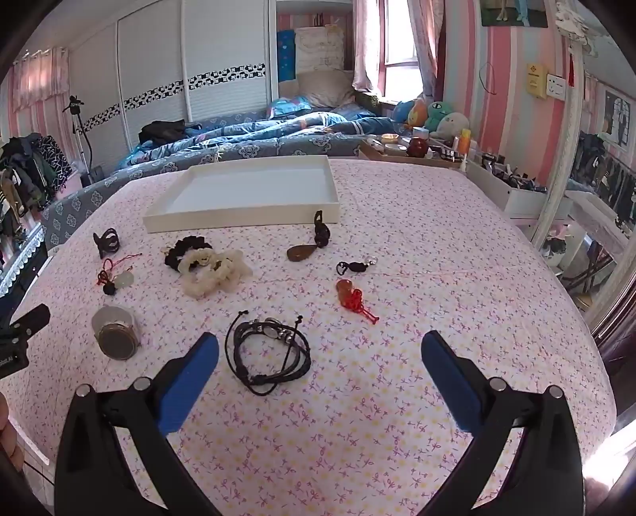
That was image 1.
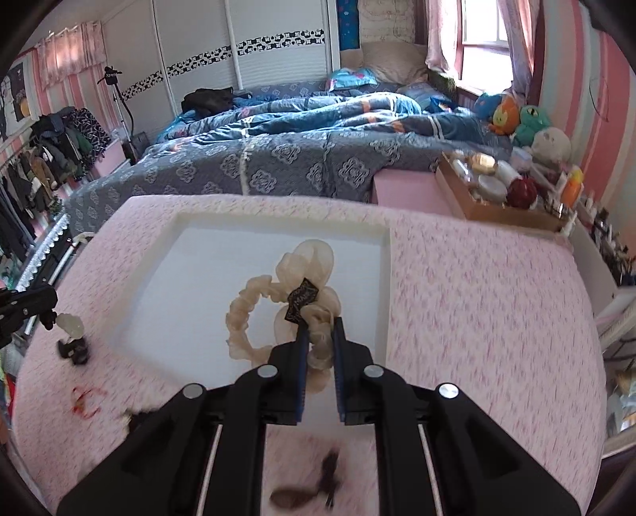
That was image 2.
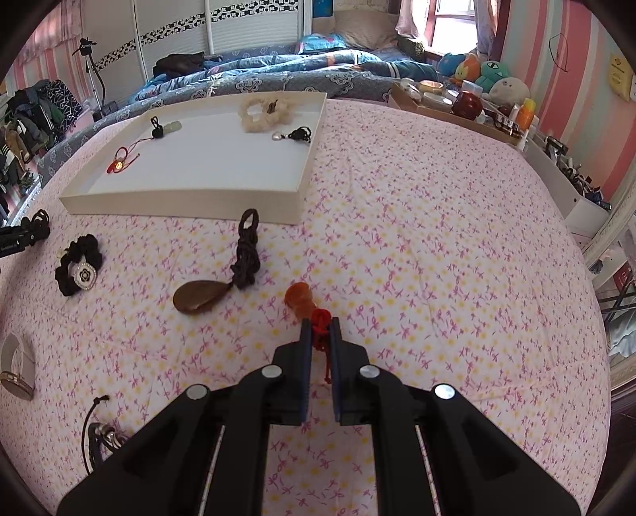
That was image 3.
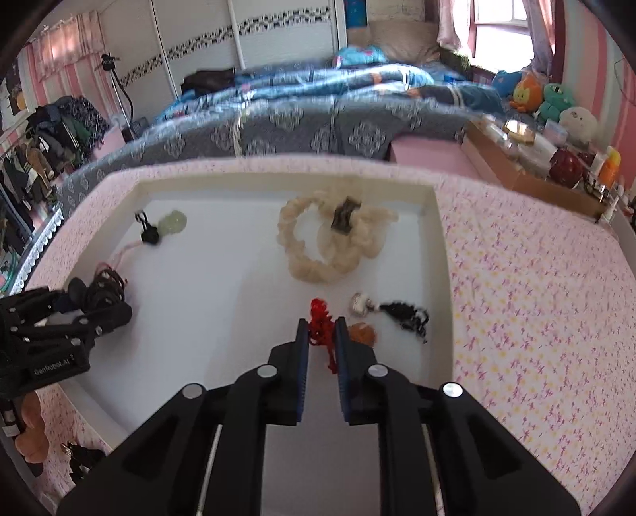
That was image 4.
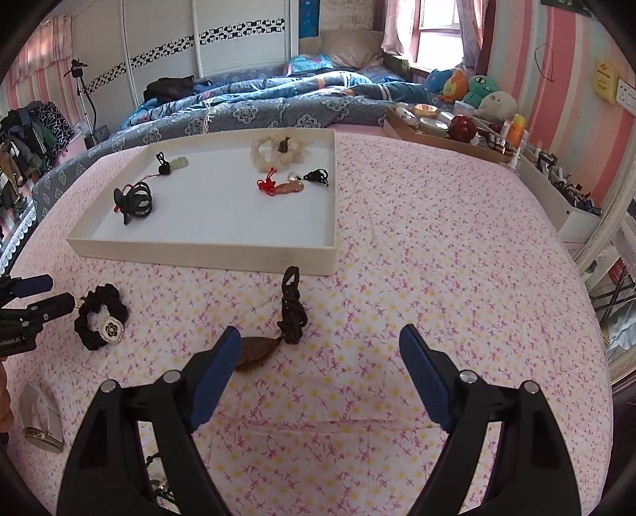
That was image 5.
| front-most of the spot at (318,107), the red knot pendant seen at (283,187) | red knot pendant seen at (283,187) |
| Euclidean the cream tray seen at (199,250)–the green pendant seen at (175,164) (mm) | 230 |
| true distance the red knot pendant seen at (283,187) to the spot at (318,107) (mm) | 524 |
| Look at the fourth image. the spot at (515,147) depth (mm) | 279 |
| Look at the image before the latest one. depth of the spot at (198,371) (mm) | 133 |
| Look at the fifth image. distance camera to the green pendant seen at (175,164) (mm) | 311 |
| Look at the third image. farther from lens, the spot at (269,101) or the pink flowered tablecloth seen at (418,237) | spot at (269,101) |
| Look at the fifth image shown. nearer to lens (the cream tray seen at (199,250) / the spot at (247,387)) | spot at (247,387) |
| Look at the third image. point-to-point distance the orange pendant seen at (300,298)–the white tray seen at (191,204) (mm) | 120 |
